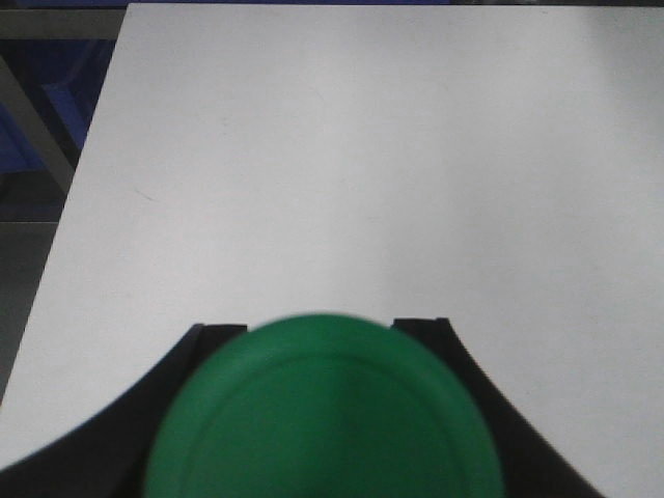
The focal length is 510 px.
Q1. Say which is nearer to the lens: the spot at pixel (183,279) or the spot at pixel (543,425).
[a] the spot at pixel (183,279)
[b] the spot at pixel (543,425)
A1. b

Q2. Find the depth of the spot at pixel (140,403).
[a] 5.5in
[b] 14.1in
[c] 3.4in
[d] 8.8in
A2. c

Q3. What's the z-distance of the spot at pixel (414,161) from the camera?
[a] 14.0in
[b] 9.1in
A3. a

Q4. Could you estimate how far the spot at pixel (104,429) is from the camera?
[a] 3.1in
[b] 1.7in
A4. a

